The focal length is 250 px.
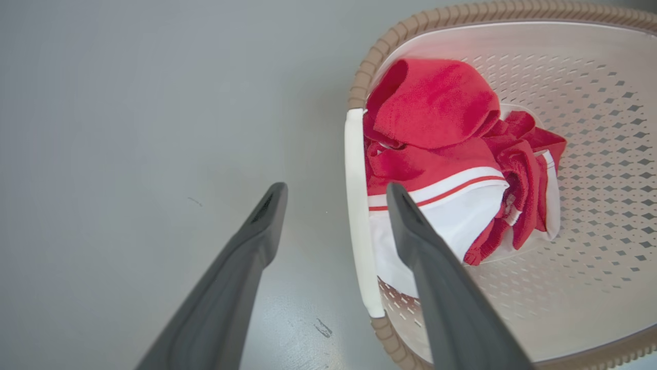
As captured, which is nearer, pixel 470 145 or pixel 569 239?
pixel 470 145

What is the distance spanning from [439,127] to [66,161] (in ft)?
1.276

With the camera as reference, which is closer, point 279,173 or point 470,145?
point 470,145

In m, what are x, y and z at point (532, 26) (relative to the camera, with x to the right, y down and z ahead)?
(0.145, -0.106, 0.170)

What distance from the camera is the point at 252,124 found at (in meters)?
0.291

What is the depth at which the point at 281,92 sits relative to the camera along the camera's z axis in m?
0.294

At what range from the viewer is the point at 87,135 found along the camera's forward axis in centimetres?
27.4

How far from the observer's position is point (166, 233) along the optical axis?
11.07 inches

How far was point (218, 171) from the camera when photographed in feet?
0.943

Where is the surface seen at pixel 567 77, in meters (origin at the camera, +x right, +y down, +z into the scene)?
(0.218, -0.090, 0.218)

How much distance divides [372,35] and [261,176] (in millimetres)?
216

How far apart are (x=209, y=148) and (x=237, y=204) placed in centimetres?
7.2

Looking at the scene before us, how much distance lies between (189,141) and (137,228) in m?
0.115

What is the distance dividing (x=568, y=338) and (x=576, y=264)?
0.089 metres

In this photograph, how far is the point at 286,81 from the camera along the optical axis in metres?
0.295

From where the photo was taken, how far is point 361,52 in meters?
0.302

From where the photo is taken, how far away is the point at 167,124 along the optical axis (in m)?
0.283

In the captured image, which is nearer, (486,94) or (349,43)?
(486,94)

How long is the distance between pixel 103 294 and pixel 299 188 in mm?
254

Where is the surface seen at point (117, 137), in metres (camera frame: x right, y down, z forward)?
(-0.238, -0.044, 0.277)

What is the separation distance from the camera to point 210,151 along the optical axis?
0.287 metres
